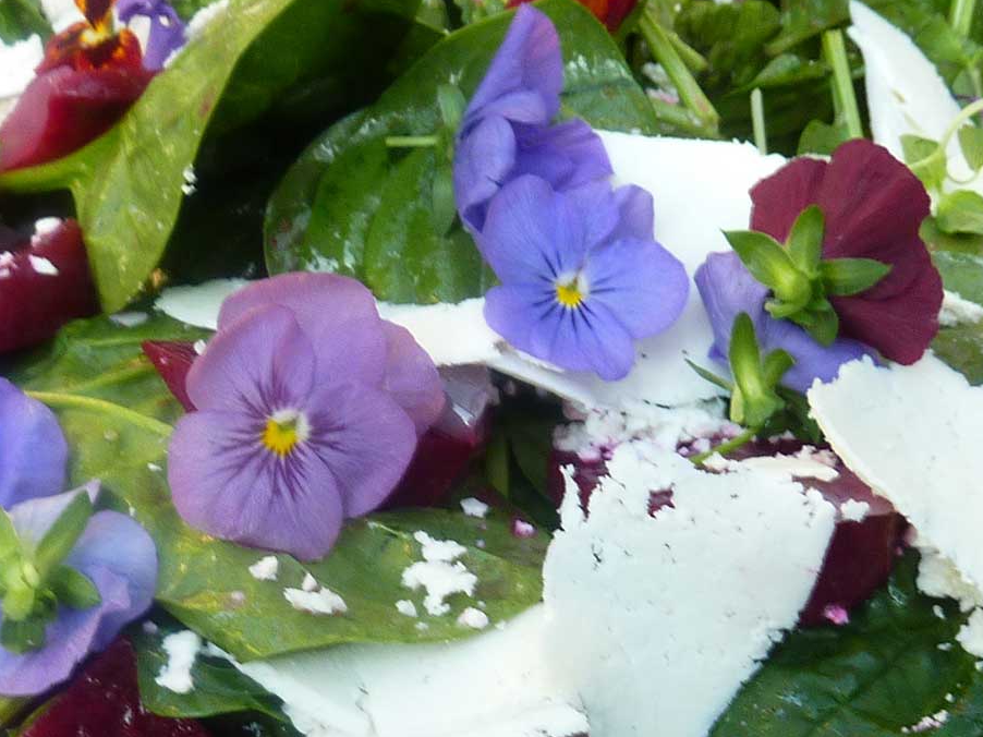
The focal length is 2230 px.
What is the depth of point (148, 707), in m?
0.250
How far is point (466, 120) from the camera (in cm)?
28.5
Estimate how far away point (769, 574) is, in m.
0.260
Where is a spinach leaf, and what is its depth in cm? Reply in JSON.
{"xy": [218, 571], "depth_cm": 25.4}
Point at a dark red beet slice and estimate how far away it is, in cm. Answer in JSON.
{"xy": [67, 112], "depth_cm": 29.1}
